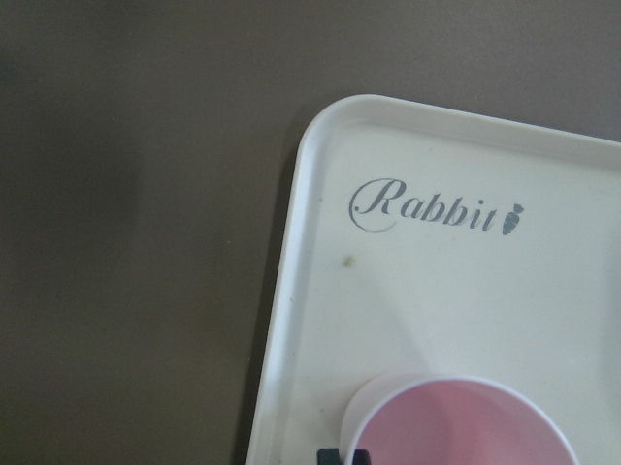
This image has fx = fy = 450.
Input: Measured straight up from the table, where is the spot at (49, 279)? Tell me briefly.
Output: Its height is 0.0 in.
